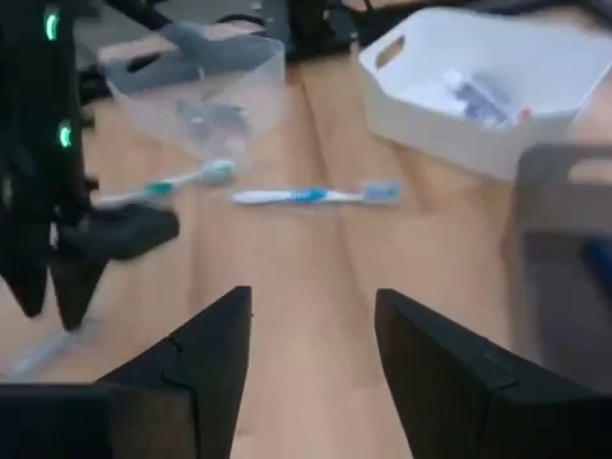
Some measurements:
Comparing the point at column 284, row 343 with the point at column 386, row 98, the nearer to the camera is the point at column 284, row 343.
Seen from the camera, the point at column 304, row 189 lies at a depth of 40.8 centimetres.
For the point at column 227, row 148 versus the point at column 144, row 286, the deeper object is the point at column 227, row 148.
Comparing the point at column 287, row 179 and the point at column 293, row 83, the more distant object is the point at column 293, row 83.
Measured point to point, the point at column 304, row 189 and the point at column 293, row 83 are 20.7 centimetres apart.
